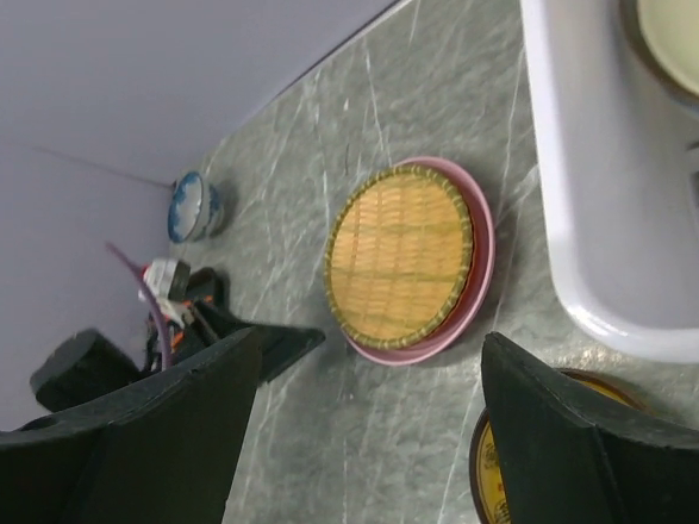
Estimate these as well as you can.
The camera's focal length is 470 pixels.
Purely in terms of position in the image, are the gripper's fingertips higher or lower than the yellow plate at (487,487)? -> higher
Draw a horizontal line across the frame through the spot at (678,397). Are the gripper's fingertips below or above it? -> above
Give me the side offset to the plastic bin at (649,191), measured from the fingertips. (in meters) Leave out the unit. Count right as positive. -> 0.151
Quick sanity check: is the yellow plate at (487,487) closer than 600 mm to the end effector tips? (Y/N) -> Y
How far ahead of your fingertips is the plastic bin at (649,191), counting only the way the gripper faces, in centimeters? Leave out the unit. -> 12.3
